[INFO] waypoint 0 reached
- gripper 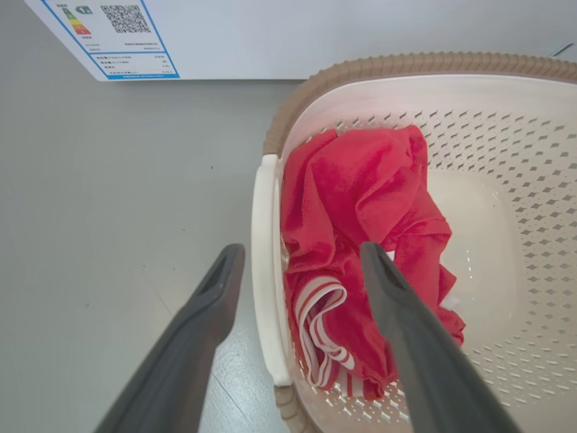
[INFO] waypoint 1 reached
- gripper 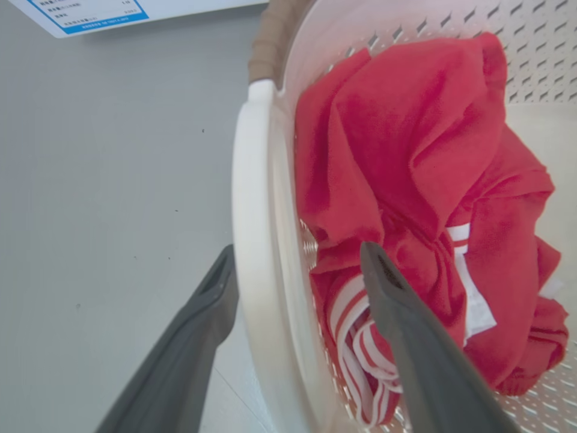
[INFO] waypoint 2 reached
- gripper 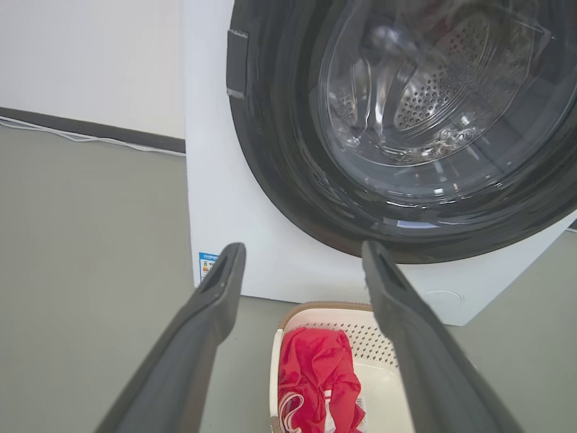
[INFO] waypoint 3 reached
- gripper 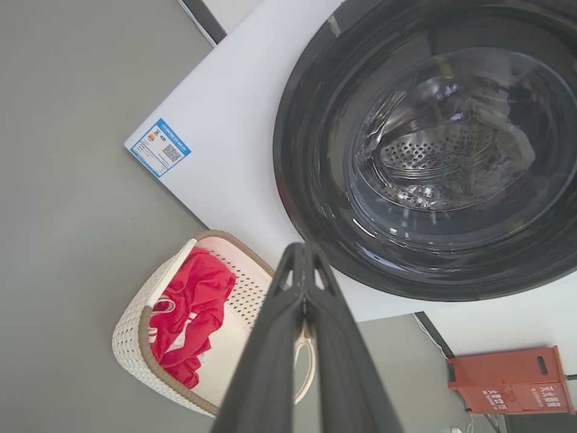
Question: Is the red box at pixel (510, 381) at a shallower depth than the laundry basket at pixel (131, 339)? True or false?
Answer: false

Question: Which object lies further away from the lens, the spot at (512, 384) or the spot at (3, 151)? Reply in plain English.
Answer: Looks like the spot at (512, 384).

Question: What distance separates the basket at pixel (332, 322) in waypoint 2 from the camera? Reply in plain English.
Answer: 509 mm.

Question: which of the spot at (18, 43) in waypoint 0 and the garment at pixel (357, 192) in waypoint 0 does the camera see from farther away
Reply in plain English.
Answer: The spot at (18, 43) in waypoint 0 is further.

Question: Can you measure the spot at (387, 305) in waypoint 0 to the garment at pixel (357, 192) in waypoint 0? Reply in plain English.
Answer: That's roughly 138 mm.

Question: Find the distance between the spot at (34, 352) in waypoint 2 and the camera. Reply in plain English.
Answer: 498 mm, roughly.

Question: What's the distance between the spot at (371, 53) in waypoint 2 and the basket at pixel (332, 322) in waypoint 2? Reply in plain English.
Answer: 415 mm

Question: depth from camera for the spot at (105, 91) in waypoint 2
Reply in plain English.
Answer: Around 804 mm.

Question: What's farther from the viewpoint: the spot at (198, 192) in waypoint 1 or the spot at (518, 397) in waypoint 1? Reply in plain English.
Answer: the spot at (198, 192) in waypoint 1

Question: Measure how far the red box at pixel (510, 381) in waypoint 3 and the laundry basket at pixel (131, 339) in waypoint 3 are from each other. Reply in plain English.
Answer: That's roughly 1495 mm.

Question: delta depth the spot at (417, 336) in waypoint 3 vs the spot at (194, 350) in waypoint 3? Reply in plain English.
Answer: 788 mm farther.

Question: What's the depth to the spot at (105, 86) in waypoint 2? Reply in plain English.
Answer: Looks like 795 mm.

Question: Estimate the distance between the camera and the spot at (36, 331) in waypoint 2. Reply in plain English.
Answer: The camera is 523 mm from the spot at (36, 331) in waypoint 2.

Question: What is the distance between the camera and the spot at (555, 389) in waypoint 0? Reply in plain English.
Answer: Roughly 199 mm from the viewpoint.

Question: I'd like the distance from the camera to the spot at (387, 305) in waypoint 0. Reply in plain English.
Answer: I'd estimate 78 mm.

